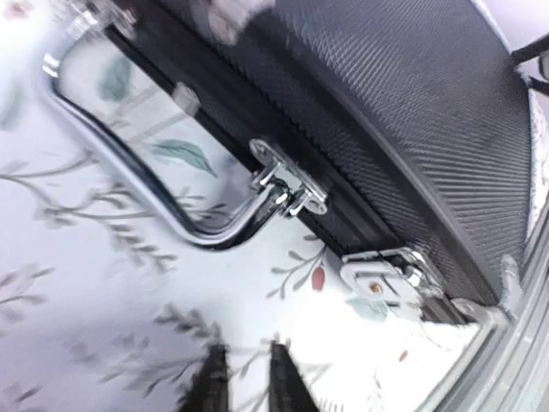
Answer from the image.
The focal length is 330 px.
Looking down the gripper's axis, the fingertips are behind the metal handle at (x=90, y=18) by 5.4 cm.
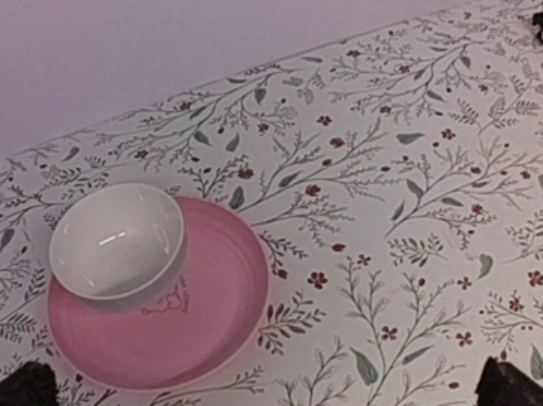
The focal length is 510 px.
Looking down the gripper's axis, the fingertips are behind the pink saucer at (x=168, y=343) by 21.8 cm.
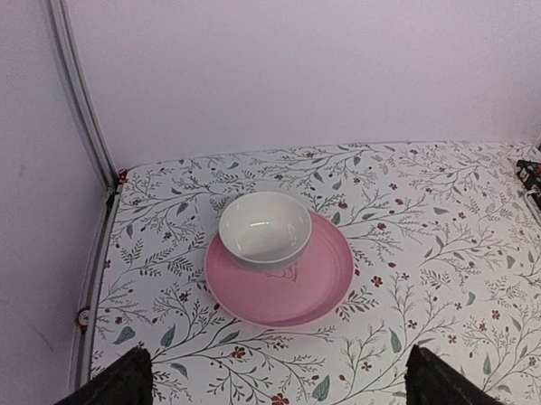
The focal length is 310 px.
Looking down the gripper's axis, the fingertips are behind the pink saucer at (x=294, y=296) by 24.3 cm.
